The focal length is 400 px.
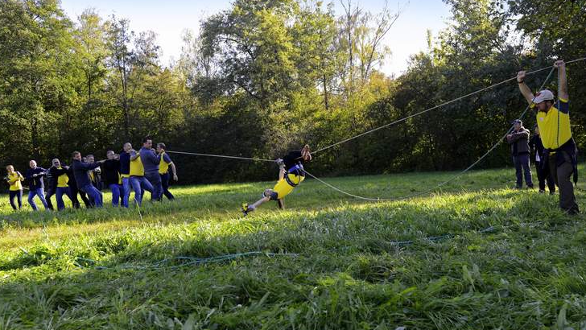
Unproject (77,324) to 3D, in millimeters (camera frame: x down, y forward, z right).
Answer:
(1169, 2921, -1576)

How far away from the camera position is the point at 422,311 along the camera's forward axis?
2970 millimetres

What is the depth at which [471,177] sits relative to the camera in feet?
51.9

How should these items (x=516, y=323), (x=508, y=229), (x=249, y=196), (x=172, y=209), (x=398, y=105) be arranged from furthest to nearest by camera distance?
(x=398, y=105)
(x=249, y=196)
(x=172, y=209)
(x=508, y=229)
(x=516, y=323)

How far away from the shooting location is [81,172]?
37.3 ft

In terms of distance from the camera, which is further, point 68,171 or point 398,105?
point 398,105

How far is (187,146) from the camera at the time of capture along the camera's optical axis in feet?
109

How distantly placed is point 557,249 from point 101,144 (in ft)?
116

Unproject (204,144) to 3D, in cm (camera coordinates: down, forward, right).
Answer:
(-169, 3317, -726)

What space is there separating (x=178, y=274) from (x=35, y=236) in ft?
16.7

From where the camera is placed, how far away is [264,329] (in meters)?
2.77

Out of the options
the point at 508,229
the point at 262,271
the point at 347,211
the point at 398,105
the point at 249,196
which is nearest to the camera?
the point at 262,271

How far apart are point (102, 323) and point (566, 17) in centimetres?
1209

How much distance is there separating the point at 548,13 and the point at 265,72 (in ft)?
74.8

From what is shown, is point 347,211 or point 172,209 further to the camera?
point 172,209

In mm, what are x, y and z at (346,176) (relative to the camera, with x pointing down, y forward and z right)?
(838, 29034, 3831)

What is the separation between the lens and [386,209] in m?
7.55

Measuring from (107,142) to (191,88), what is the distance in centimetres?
857

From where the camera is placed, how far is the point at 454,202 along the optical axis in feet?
25.5

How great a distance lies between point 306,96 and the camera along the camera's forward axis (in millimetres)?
34215

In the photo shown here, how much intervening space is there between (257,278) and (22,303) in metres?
1.99

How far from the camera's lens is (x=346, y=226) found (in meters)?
5.94

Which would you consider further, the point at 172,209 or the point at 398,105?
the point at 398,105
